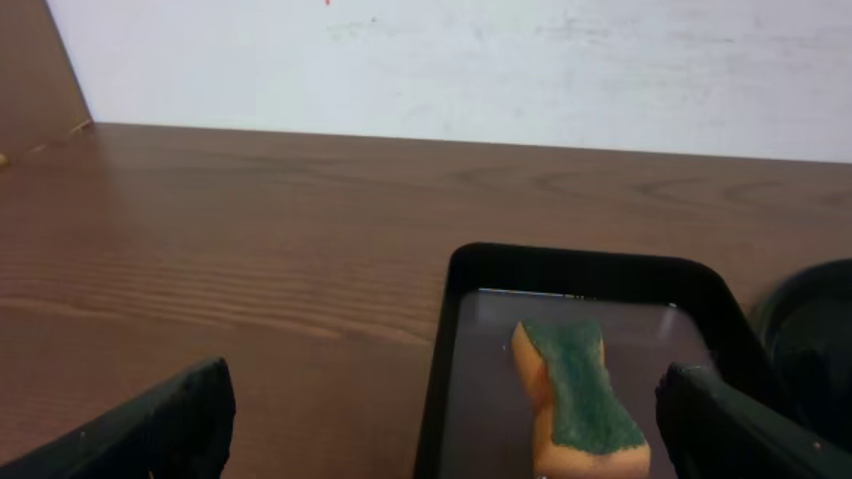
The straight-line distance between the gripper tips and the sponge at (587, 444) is 6.7 inches.
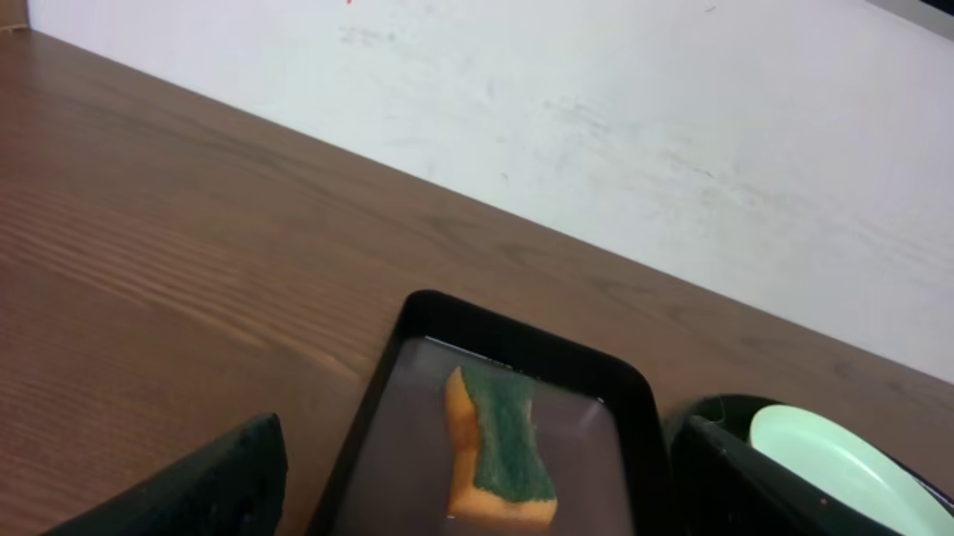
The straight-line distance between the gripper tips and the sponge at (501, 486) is 6.8 inches.
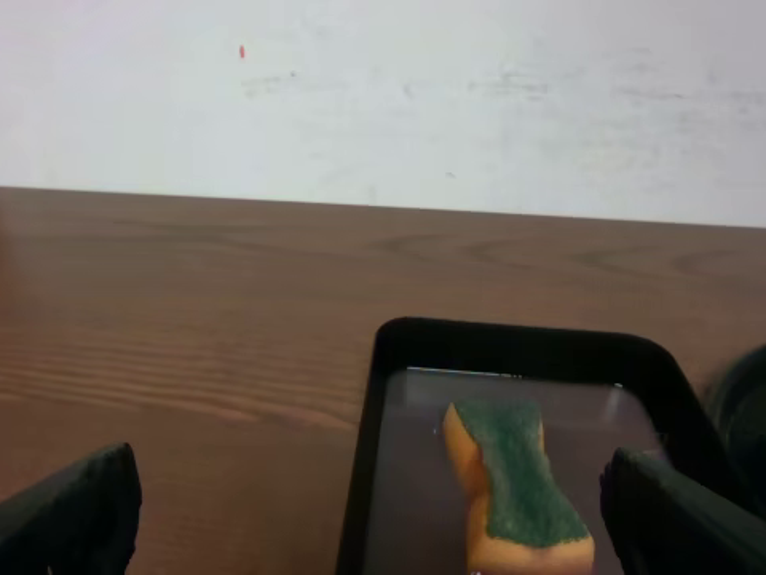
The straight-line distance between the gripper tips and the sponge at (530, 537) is 6.7 inches.
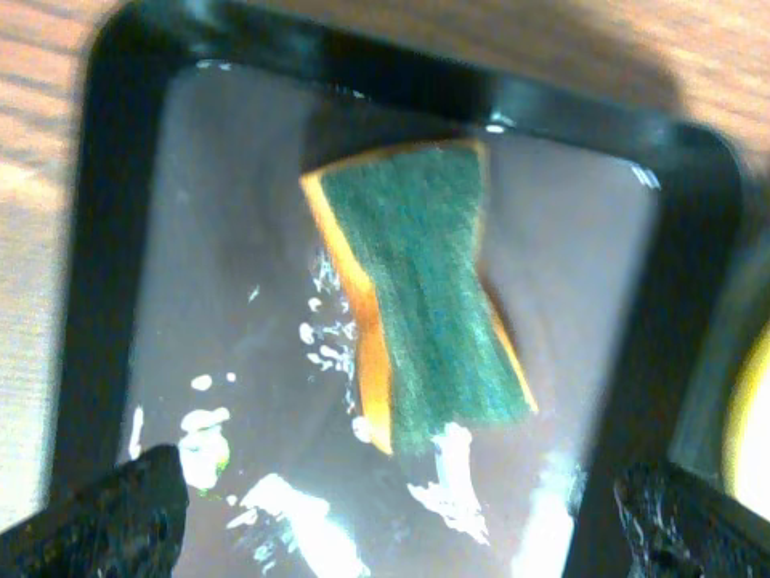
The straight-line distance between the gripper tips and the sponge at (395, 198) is 3.2 inches.
